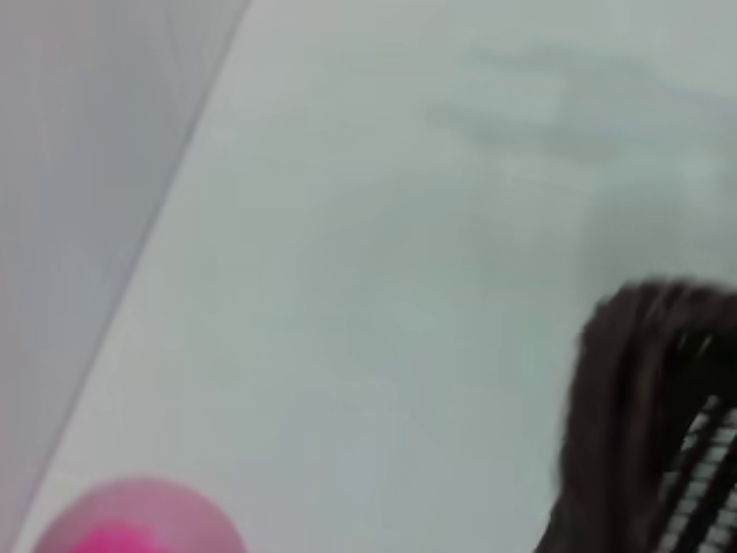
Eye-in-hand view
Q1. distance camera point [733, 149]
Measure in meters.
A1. Roughly 0.593 m from the viewpoint.

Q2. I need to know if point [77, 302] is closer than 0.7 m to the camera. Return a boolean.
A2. True

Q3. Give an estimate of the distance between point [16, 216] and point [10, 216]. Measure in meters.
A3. Around 0.006 m, point to point.

